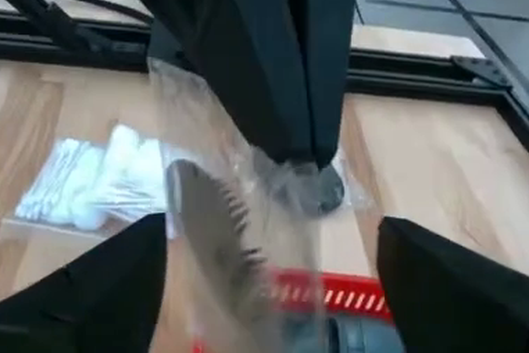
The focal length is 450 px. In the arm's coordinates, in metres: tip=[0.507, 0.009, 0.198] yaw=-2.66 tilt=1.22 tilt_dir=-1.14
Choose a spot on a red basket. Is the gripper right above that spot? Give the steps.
Red basket: at (354, 292)
Spot straight below the gripper: (274, 230)
Offset right in the image ~ 0.089 m
Offset up in the image ~ 0.088 m, after correcting for the viewing angle (in raw pixels, the point is below the landing spot)
Image right, in the arm's axes = (cos(yaw), sin(yaw)) = (cos(-2.66), sin(-2.66)) = (-0.886, -0.463)
Image up, in the arm's axes = (-sin(yaw), cos(yaw)) = (0.463, -0.886)
Move = offset right * image right + offset up * image up = 0.089 * (-0.886, -0.463) + 0.088 * (0.463, -0.886) = (-0.038, -0.119) m
Goal = tip + move = (0.507, 0.009) + (-0.038, -0.119) = (0.469, -0.110) m
Distance to move = sqrt((-0.038)**2 + (-0.119)**2) = 0.125 m
Lined up (within 0.02 m)? 0.125 >= 0.02, so no
